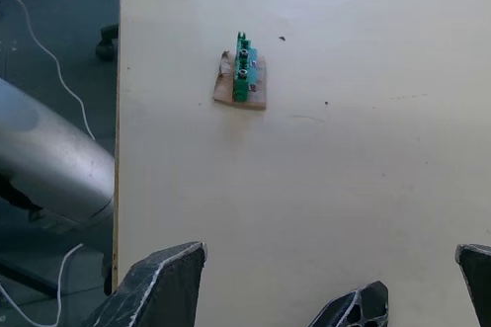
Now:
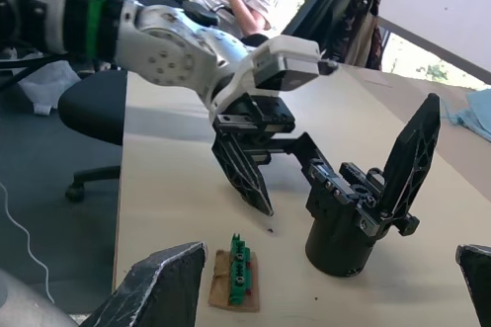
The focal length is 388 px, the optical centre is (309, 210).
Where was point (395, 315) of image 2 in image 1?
[410, 121]
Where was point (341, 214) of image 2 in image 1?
moved
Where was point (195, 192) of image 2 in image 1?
out of view
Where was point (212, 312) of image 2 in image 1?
[215, 109]
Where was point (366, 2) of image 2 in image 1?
out of view
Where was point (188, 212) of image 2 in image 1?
[193, 17]
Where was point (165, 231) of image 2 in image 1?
[169, 33]
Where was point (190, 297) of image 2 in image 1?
on the gripper
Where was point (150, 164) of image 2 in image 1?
out of view
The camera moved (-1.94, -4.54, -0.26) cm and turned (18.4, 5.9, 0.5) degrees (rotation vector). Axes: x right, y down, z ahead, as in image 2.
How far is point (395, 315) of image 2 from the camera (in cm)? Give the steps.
Match in image 1: (410, 121)
Lens distortion: small
With the camera's turn undone = (410, 121) rotated by (-18.4, -5.9, -0.5) degrees = (366, 247)
Disparity in y = 247 − 315 = -68 px
Pixels from centre = 247 − 210 = 37 px
Depth = (focal length × move down − pixels from centre × move ahead) / disparity = (388 × (-4.54) − 37 × (-0.26)) / (-68) = (-1761.52 − (-9.62)) / (-68) = -1751.9 / (-68) = 25.8 cm
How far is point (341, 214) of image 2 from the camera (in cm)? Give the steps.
Match in image 1: it moved, so can't triangulate
Depth by eye ≈ 24.1 cm
